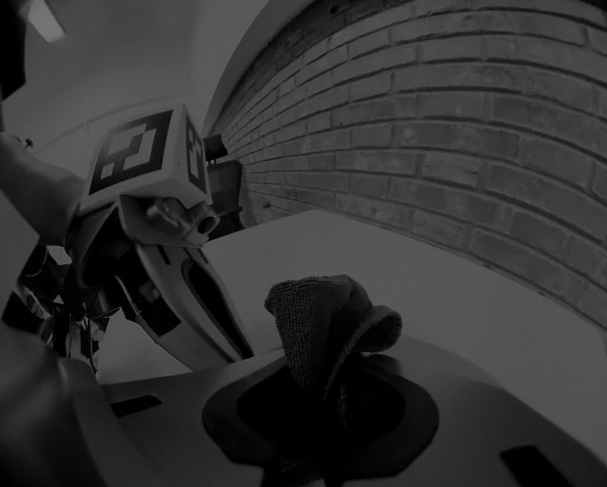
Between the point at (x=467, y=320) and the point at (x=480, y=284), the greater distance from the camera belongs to the point at (x=480, y=284).
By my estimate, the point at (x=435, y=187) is 11 inches from the camera.
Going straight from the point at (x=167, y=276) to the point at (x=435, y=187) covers 16 inches.
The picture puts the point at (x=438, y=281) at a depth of 8 inches.
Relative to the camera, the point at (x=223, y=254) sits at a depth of 15 inches.
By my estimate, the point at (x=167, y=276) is 4 inches from the camera.
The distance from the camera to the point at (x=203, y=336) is 4 inches.
